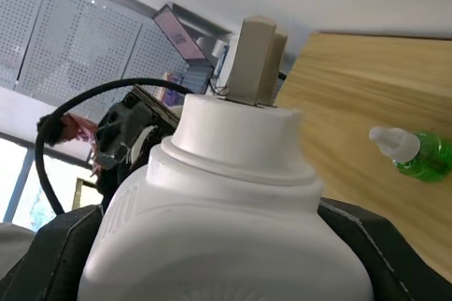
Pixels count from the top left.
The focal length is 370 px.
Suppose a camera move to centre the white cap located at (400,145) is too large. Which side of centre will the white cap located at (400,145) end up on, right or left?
Left.
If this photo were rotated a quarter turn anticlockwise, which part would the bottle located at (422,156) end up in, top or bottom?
Top.
